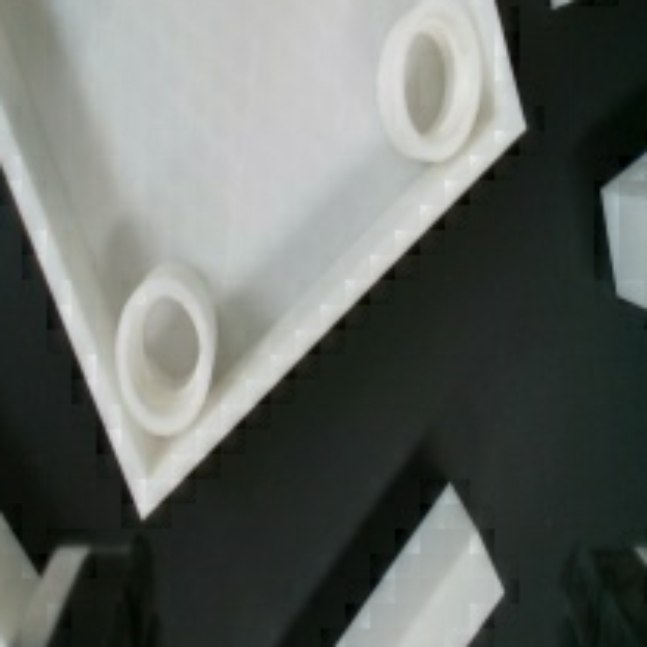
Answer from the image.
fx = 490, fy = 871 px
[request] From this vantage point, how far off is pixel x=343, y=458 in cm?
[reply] around 22.0 centimetres
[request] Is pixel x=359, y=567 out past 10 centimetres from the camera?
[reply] yep
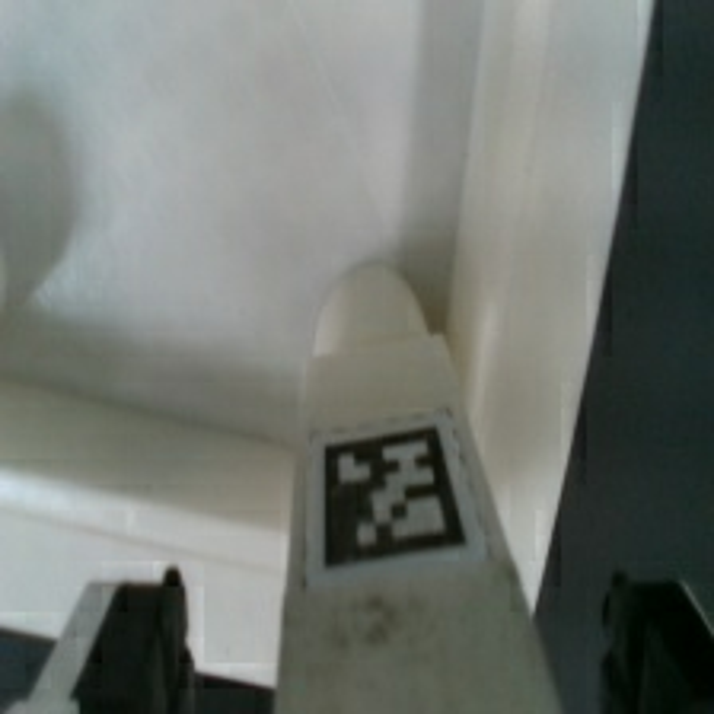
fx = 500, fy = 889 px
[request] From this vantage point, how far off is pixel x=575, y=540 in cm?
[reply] around 16.2 centimetres
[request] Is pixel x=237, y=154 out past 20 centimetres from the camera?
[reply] nope
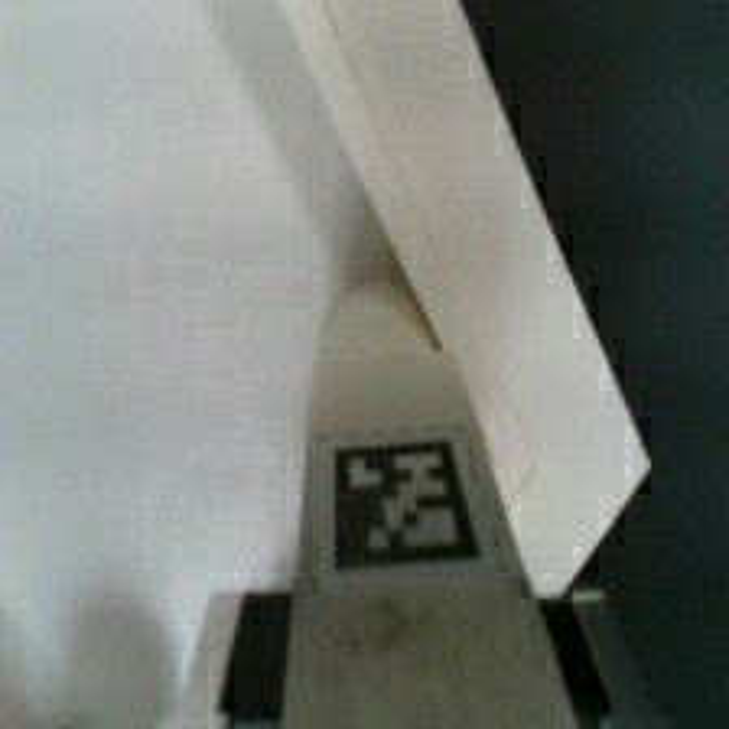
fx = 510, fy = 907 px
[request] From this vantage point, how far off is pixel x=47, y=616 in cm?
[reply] around 15.0 centimetres
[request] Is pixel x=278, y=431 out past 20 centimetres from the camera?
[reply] nope
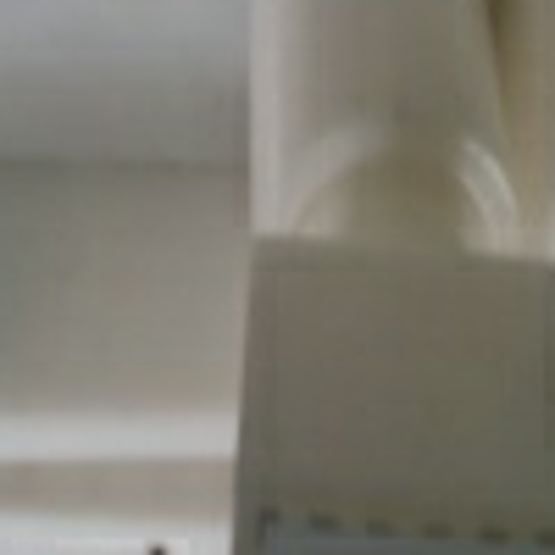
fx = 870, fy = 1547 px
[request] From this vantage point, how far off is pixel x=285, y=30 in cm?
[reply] around 11.7 centimetres
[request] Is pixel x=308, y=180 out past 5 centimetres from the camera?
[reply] yep
